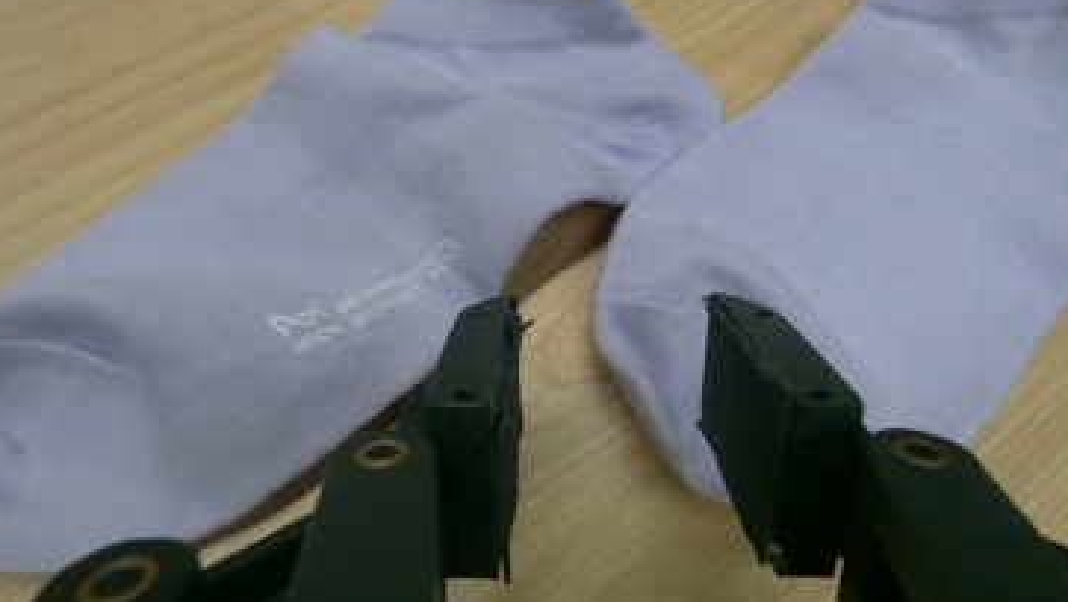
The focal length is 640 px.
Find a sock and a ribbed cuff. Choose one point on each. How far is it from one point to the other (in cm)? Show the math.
Sock: at (907, 205), depth ≈ 14.8 cm
Ribbed cuff: at (564, 10), depth ≈ 16.2 cm
Difference in the image plane ≈ 9.5 cm
Depth difference = 16.2 - 14.8 = 1.4 cm
Total distance = √(difference in the image plane² + depth difference²) = √(9.5² + 1.4²) = 9.6 cm
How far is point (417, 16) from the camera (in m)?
0.164
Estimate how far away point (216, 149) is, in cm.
14.8
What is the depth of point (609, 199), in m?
0.140
